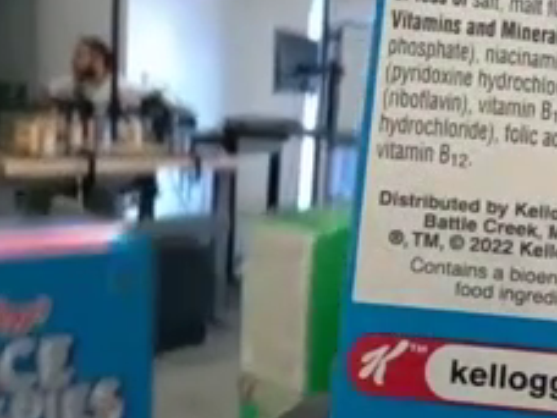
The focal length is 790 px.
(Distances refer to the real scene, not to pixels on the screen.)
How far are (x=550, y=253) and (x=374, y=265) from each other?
0.020 metres

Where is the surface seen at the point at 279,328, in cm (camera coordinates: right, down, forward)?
(0.1, 4.3, 28.2)

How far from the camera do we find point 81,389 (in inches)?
8.03

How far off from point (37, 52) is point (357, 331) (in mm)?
3910

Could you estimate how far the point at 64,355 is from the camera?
0.657ft

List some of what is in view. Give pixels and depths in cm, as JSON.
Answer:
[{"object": "held box", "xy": [526, 309], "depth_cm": 8.6}]

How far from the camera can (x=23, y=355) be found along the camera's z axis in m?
0.194

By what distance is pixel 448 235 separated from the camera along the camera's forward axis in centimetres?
8.8

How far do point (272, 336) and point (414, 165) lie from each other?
0.203 metres

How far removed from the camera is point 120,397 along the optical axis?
0.211 m

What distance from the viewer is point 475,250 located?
8.8cm

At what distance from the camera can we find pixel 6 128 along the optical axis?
291.4cm

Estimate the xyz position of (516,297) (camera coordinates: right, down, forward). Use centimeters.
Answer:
(2.7, 1.0, 8.6)

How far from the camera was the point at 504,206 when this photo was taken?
88 mm
